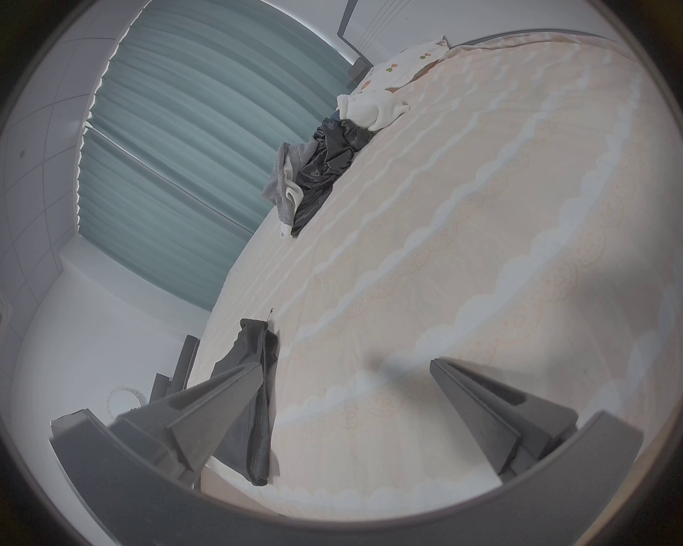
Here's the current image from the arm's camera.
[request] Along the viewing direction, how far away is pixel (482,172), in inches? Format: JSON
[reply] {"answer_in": 4.5}
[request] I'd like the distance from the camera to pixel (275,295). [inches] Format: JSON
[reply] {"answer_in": 12.6}
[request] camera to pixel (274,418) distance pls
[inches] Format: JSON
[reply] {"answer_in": 6.3}
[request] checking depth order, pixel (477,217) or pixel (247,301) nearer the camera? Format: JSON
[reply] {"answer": "pixel (477,217)"}
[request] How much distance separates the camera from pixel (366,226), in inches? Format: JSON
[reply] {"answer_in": 8.0}
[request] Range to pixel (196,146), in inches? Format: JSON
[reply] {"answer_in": 43.2}
